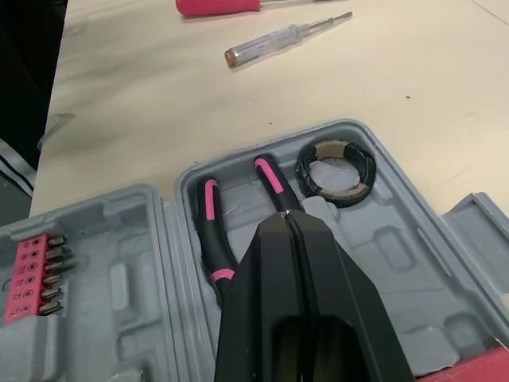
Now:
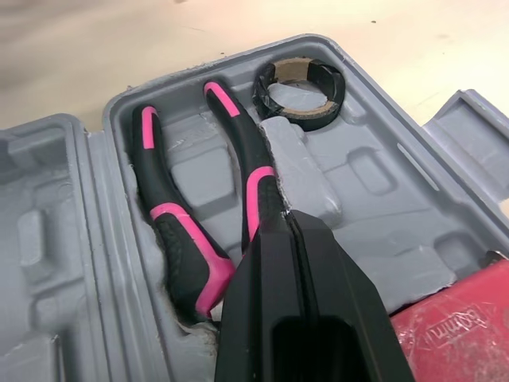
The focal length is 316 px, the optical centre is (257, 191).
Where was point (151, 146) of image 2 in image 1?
[212, 217]
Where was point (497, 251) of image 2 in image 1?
[497, 339]
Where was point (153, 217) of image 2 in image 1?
[214, 280]
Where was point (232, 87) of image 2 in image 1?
[279, 164]
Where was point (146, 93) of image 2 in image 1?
[209, 167]
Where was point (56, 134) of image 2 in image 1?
[139, 201]
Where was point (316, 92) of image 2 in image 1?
[350, 170]
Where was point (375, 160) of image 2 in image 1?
[398, 240]
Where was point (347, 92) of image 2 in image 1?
[378, 175]
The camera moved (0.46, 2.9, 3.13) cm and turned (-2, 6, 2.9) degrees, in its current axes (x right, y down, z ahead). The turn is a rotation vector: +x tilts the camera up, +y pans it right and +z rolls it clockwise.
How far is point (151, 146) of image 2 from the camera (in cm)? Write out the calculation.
Same point in image 1: (212, 217)
Lens distortion: small
Corrected for the turn = (212, 217) rotated by (2, -6, -2.9) degrees = (179, 209)
Disparity in y = 209 - 146 = 63 px
Pixels from centre = 209 - 191 = 18 px
Depth = (focal length × move down - pixels from centre × move ahead) / disparity = (316 × 2.9 - 18 × 3.13) / 63 = (916.4 - 56.34) / 63 = 860.06 / 63 = 13.7 cm
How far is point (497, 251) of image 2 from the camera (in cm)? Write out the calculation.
Same point in image 1: (497, 339)
Lens distortion: small
Corrected for the turn = (497, 339) rotated by (2, -6, -2.9) degrees = (452, 306)
Disparity in y = 306 - 251 = 55 px
Pixels from centre = 306 - 191 = 115 px
Depth = (focal length × move down - pixels from centre × move ahead) / disparity = (316 × 2.9 - 115 × 3.13) / 55 = (916.4 - 359.95) / 55 = 556.45 / 55 = 10.1 cm
